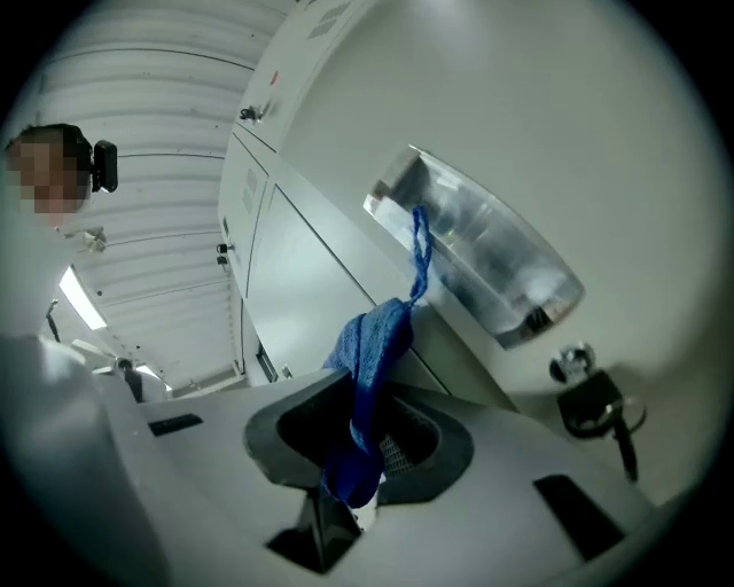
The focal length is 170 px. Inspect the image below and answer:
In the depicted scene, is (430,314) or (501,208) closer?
(501,208)

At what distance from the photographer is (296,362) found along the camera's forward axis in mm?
219

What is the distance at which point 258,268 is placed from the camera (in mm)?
247

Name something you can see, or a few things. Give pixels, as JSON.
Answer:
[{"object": "key", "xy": [598, 406]}]

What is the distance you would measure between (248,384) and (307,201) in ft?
16.125

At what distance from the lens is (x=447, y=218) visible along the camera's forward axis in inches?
2.88

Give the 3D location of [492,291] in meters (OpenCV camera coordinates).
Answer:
(0.056, 0.002, 0.067)

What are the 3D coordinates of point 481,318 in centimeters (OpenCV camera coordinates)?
(5.3, 1.4, 7.1)

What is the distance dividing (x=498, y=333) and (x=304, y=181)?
17.9cm

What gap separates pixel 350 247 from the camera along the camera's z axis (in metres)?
0.116

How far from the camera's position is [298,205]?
0.484 feet

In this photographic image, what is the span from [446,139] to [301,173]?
129 mm

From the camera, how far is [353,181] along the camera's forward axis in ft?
0.340

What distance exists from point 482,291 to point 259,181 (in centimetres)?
29.1

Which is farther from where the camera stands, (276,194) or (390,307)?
(276,194)

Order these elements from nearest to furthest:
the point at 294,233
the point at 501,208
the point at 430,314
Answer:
the point at 501,208
the point at 430,314
the point at 294,233

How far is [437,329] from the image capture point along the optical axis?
8.8cm

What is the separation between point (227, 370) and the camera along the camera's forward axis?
3.252m
